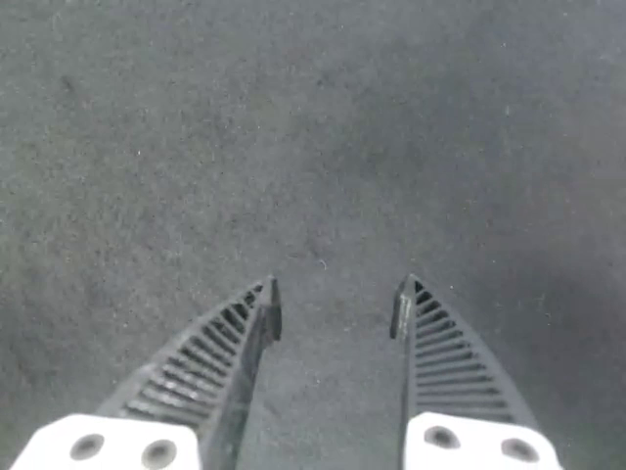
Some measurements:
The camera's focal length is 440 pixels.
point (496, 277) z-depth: 7 inches
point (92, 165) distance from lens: 9 inches
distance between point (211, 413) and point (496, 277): 6 inches
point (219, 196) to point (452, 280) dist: 4 inches
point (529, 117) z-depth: 7 inches
